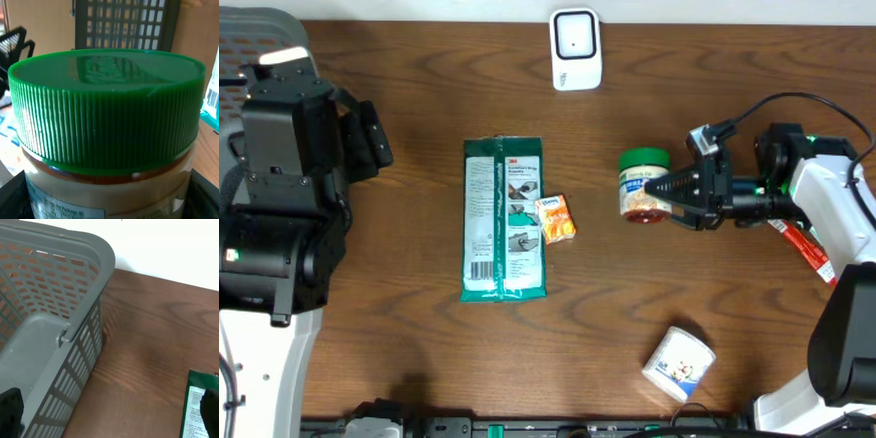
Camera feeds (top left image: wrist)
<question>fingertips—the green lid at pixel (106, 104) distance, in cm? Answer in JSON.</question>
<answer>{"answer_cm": 5.9}</answer>
